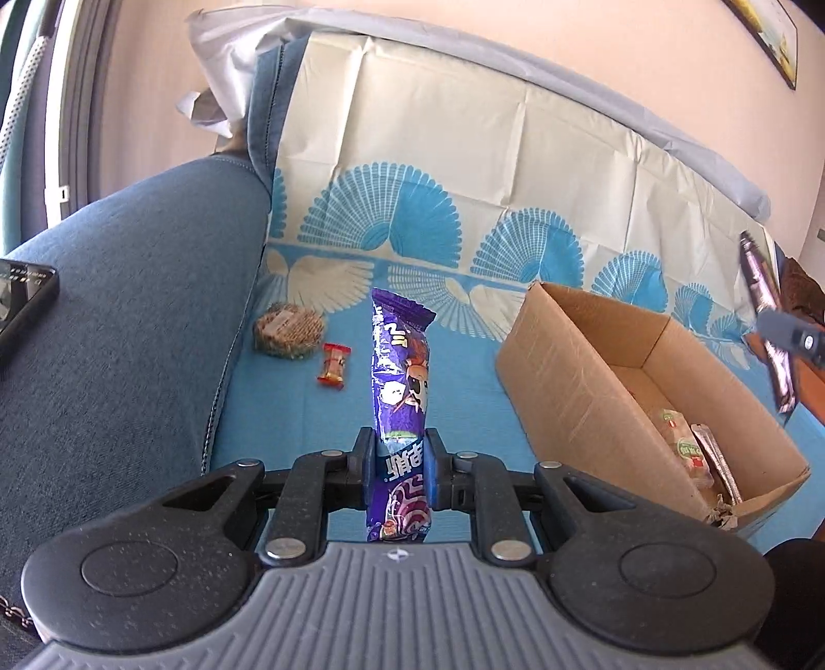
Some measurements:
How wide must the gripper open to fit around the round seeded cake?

around 79 mm

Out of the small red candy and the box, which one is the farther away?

the small red candy

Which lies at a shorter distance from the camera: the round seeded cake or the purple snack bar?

the purple snack bar

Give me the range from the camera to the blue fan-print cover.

around 442 mm

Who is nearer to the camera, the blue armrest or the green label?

the blue armrest

